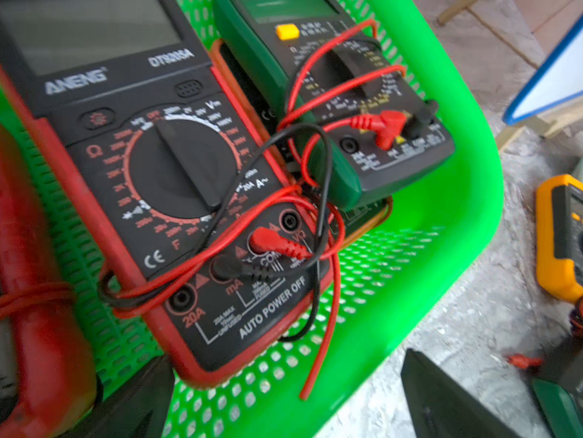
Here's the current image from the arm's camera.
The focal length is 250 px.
Operator: How far away is the bright green perforated plastic basket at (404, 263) from the hand's fingertips?
A) 5.6 centimeters
B) 8.2 centimeters
Robot: B
Operator: Which one is less far from the gripper tips: the red-framed multimeter at (144, 134) or the orange multimeter at (569, 206)?
A) the orange multimeter
B) the red-framed multimeter
Robot: B
